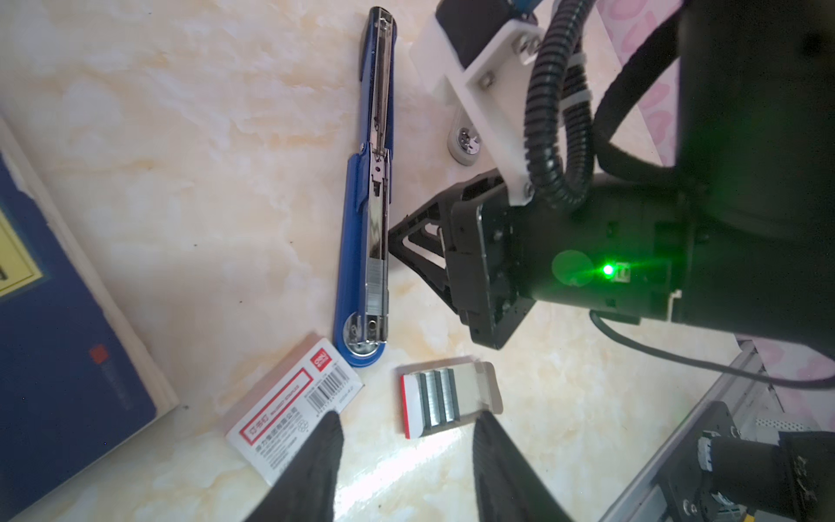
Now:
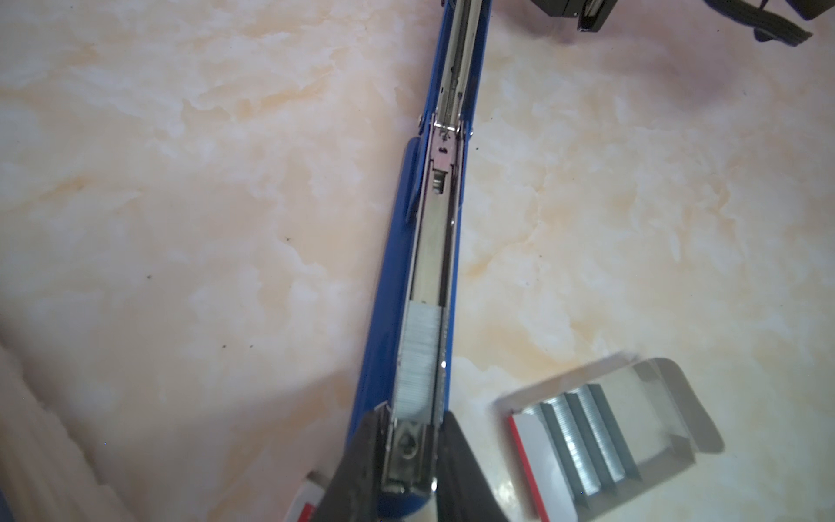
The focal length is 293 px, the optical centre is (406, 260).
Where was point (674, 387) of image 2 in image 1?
[489, 378]
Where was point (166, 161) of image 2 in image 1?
[214, 164]
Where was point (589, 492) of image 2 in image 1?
[433, 424]
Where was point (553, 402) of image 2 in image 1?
[427, 374]
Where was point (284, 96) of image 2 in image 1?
[303, 139]
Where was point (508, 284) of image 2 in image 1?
[419, 303]
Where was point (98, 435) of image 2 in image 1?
[154, 339]
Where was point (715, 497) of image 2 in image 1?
hidden
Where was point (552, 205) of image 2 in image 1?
hidden
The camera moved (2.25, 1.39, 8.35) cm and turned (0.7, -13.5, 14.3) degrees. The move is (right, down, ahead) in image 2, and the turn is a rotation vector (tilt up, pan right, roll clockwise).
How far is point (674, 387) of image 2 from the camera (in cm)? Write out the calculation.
Match in image 1: (489, 378)
Lens distortion: small
Without the rotation = (489, 378) rotated by (-0.7, 13.5, -14.3) degrees = (602, 360)
Shift in x = 602 − 674 = -72 px
Pixels from centre = 602 − 406 = 196 px
Depth = (focal length × move right − pixels from centre × move ahead) / shift = (293 × 2.25 − 196 × 8.35) / (-72) = (659.25 − 1636.6) / (-72) = -977.35 / (-72) = 13.6 cm
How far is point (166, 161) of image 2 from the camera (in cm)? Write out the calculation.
Match in image 1: (214, 164)
Lens distortion: small
Without the rotation = (214, 164) rotated by (-0.7, 13.5, -14.3) degrees = (286, 215)
Shift in x = 286 − 166 = 120 px
Pixels from centre = 286 − 406 = -120 px
Depth = (focal length × move right − pixels from centre × move ahead) / shift = (293 × 2.25 − (-120) × 8.35) / 120 = (659.25 − (-1002)) / 120 = 1661.25 / 120 = 13.8 cm
